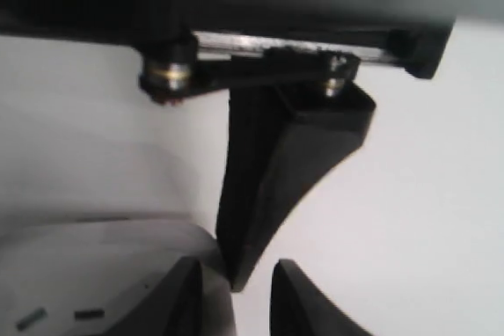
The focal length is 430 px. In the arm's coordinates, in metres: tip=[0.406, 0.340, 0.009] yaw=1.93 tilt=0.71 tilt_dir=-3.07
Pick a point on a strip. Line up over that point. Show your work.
Strip: at (89, 314)
Where the gripper would land: (236, 315)
Offset right in the image ≈ -0.038 m
Offset up in the image ≈ -0.002 m
Image right, in the arm's axes = (cos(yaw), sin(yaw)) = (cos(1.93), sin(1.93)) = (-0.352, 0.936)
Image up, in the arm's axes = (-sin(yaw), cos(yaw)) = (-0.936, -0.352)
Move = offset right × image right + offset up × image up = -0.038 × (-0.352, 0.936) + (-0.002) × (-0.936, -0.352) = (0.015, -0.035) m
New position = tip + move = (0.406, 0.340) + (0.015, -0.035) = (0.421, 0.305) m
Distance to move = √(0.015² + (-0.035)²) = 0.038 m
Lined up to begin with (within 0.02 m)? 0.038 ≥ 0.02, so no
